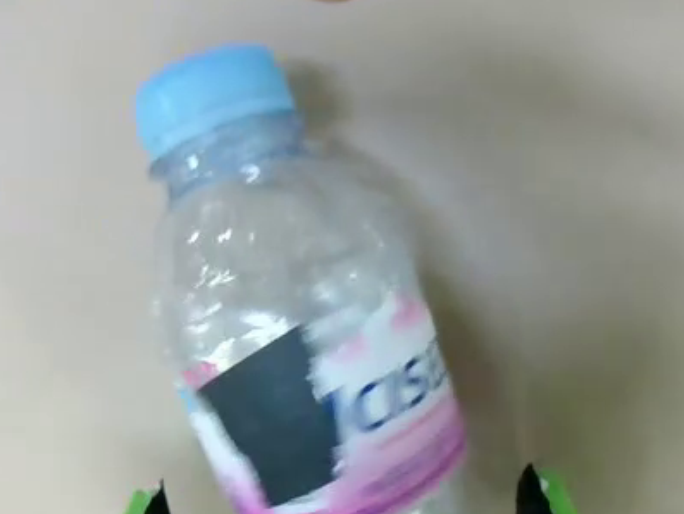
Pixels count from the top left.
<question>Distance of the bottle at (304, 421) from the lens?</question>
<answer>roughly 0.098 m</answer>
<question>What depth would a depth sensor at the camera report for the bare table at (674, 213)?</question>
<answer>roughly 0.134 m</answer>
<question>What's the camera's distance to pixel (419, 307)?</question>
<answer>roughly 0.108 m</answer>
